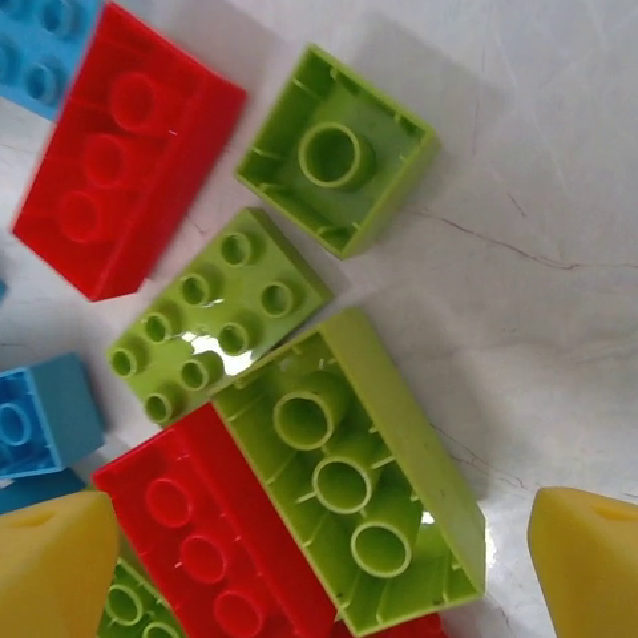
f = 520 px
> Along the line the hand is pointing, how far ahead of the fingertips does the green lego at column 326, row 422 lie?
2.6 centimeters.
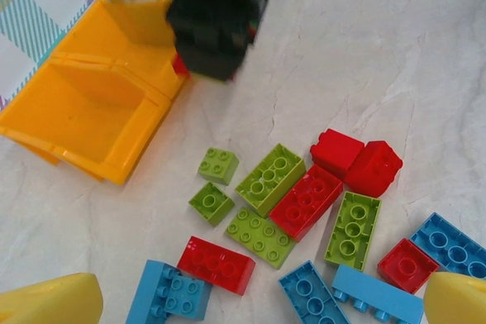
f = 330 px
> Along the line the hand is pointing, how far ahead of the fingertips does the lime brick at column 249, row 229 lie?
18.3 centimeters.
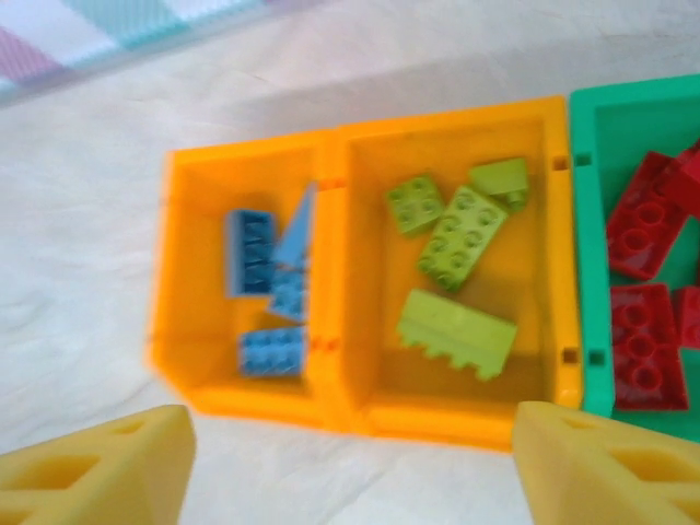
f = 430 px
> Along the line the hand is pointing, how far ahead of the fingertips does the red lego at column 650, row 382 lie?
10.2 centimeters.
